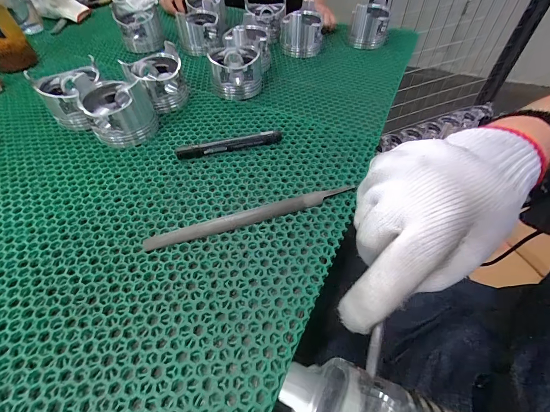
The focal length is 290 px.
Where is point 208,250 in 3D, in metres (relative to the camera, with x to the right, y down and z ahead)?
(-0.070, 0.047, 0.301)

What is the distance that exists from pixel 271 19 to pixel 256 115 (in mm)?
274

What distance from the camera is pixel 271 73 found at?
21.01 inches

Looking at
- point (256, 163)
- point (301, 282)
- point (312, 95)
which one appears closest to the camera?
point (301, 282)

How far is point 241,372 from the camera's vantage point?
9.07 inches

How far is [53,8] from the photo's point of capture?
2.175 feet

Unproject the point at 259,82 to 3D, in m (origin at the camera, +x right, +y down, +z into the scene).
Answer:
(-0.026, -0.212, 0.489)

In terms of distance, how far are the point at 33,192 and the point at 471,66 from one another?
126.0cm

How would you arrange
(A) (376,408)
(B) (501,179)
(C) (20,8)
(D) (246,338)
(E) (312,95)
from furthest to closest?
(C) (20,8)
(E) (312,95)
(D) (246,338)
(B) (501,179)
(A) (376,408)

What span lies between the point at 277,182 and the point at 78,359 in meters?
0.258

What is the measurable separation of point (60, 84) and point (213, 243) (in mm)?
356

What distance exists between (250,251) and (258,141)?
0.540 ft

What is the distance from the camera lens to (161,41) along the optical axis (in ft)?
1.987

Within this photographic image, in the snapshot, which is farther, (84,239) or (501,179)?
(84,239)

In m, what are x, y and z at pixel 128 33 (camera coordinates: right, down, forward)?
(-0.291, -0.345, 0.571)

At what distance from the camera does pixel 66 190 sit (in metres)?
0.353

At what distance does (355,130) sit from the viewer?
0.425m

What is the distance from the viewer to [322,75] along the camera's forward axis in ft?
1.749

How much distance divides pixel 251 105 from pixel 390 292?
39.5 cm

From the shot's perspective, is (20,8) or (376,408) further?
(20,8)

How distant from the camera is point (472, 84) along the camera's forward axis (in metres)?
1.048

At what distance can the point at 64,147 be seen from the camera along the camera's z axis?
15.85 inches

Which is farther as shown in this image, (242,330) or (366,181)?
(242,330)
